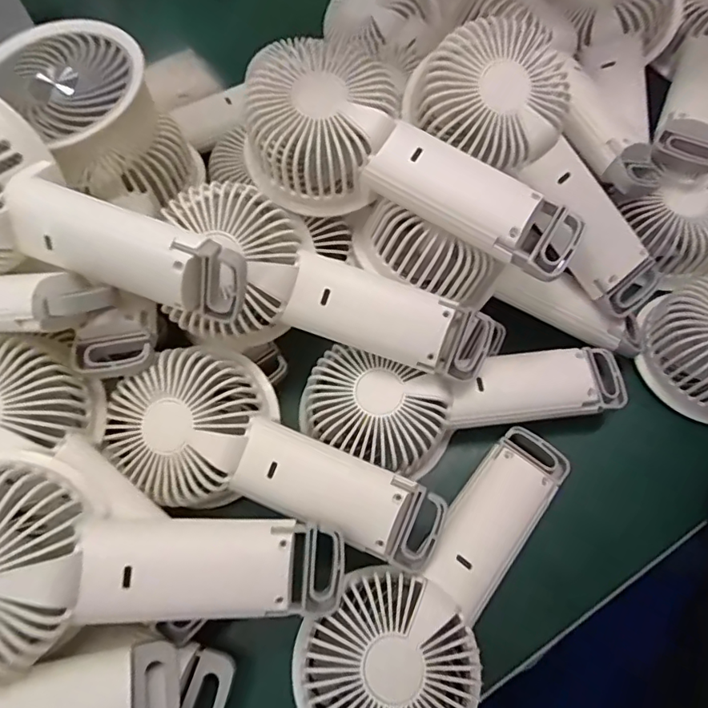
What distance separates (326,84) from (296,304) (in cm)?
11.2

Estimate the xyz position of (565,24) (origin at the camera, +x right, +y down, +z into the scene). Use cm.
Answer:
(13.7, -21.3, 33.3)

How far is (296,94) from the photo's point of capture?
10.15 inches

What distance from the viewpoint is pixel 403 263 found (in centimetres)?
28.2

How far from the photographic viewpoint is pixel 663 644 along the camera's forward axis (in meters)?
0.311

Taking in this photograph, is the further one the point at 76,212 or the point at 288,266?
the point at 288,266

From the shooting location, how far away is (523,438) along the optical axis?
0.290 metres

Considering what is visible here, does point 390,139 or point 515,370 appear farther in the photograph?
point 515,370

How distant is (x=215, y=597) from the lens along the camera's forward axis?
213 millimetres

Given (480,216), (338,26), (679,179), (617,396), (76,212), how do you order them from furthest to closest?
(338,26)
(679,179)
(617,396)
(480,216)
(76,212)

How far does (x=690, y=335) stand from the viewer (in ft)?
0.991

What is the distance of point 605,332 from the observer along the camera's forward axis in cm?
30.6

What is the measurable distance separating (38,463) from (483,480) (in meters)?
0.213

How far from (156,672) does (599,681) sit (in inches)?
10.02

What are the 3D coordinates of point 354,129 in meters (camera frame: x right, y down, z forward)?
(0.000, -0.112, 0.257)

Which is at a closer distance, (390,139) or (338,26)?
(390,139)

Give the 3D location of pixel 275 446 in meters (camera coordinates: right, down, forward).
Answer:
(-0.039, 0.046, 0.257)

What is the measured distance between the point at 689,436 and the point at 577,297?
0.371 ft

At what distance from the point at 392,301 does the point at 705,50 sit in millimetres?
290

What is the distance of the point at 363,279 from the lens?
0.877 feet

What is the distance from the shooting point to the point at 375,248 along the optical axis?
290 millimetres

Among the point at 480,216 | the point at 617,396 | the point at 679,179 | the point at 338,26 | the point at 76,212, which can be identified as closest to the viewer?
the point at 76,212

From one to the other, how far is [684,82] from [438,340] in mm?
274
